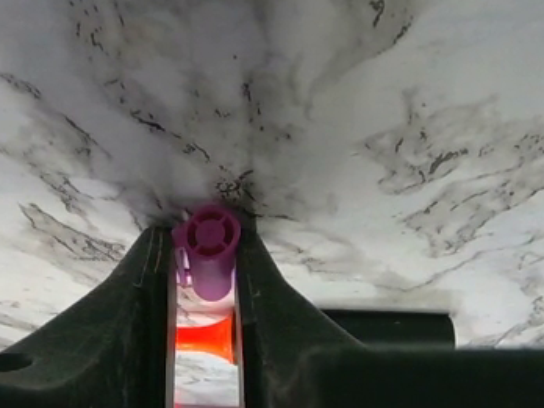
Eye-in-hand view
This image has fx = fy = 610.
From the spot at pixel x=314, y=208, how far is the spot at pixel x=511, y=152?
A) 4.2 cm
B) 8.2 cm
A)
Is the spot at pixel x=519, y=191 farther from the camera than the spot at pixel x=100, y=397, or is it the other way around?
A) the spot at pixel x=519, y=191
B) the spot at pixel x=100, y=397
A)
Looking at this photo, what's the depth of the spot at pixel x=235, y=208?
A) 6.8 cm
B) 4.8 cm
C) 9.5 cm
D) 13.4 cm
D)
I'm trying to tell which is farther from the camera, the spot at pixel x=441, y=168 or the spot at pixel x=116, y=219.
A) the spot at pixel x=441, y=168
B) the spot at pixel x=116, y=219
B)
